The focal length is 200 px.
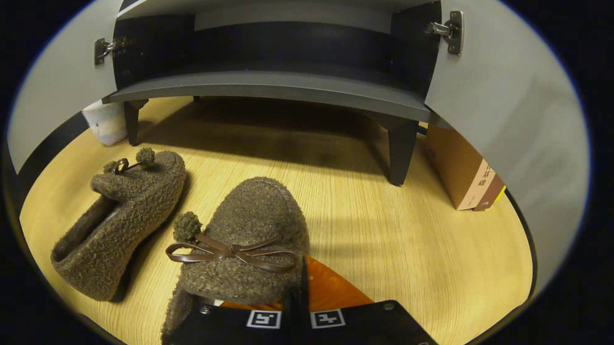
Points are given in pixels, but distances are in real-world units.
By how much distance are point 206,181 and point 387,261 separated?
0.243 metres

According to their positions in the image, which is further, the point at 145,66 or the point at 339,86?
the point at 145,66

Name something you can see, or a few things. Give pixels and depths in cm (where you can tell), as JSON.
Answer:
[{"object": "wooden floor", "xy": [390, 237], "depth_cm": 19.8}, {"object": "brown box", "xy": [464, 170]}]

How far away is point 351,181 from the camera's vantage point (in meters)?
0.267

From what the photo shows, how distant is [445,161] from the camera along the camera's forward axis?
0.267 metres

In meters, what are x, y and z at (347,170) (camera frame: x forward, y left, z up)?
(0.282, -0.058, 0.003)

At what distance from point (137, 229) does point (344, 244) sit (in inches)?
8.00

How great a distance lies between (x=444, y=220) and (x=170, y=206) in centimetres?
34.0

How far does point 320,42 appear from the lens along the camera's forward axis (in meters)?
0.351

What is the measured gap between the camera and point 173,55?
296 millimetres

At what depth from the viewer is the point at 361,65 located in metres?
0.380

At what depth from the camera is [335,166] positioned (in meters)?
0.287

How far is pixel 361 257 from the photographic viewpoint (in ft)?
0.581

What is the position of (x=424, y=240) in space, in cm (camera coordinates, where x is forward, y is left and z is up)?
(19.5, -14.4, -9.3)

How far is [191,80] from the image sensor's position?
0.190 meters

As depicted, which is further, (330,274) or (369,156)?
(369,156)

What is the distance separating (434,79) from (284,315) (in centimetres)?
25.0

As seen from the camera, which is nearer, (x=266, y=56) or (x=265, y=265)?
(x=265, y=265)
